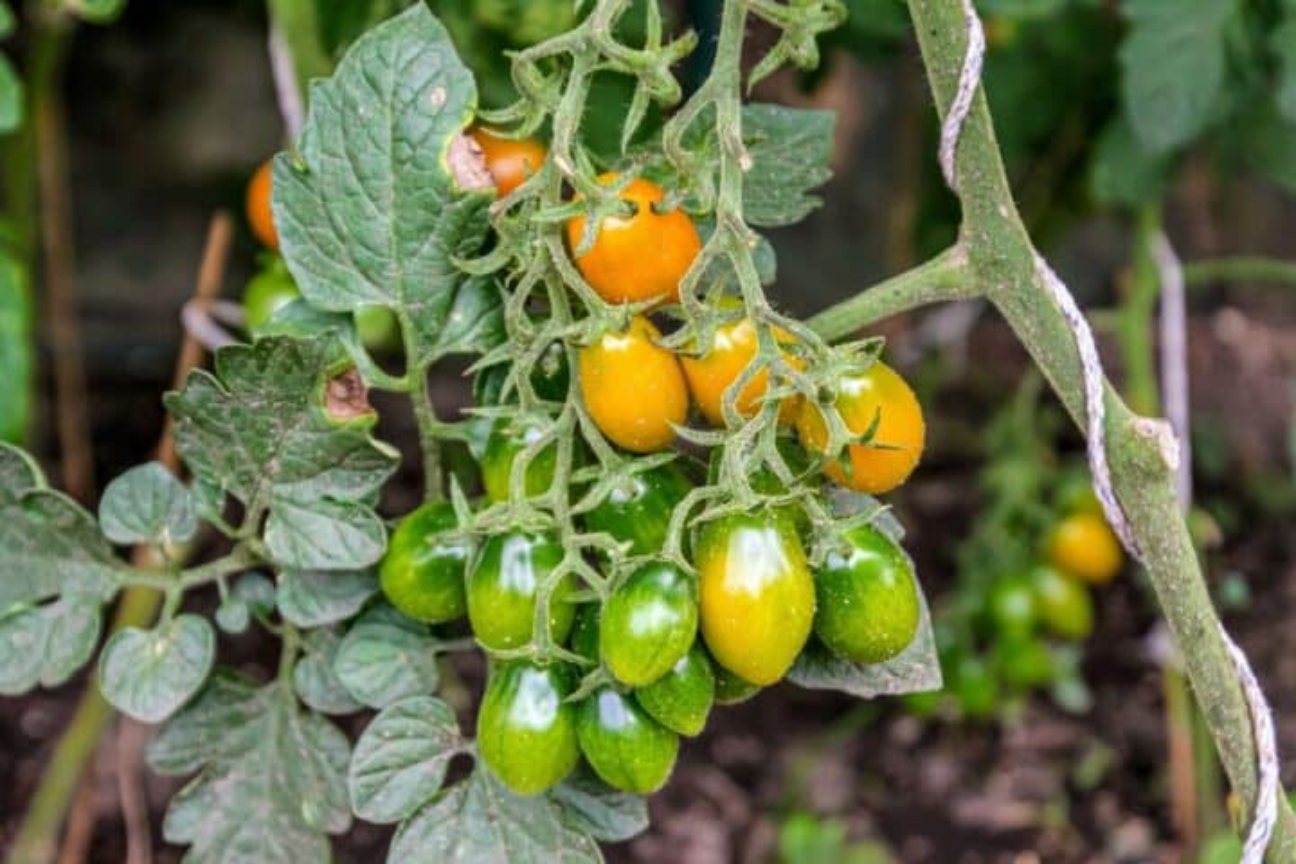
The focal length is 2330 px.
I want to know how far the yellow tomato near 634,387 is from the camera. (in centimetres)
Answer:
54.9 centimetres.
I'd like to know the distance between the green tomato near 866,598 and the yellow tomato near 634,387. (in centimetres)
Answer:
7.4 centimetres.
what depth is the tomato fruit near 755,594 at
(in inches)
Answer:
21.0 inches.
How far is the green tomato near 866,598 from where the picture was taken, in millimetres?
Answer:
547 millimetres.
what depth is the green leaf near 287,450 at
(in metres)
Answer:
0.606 metres.
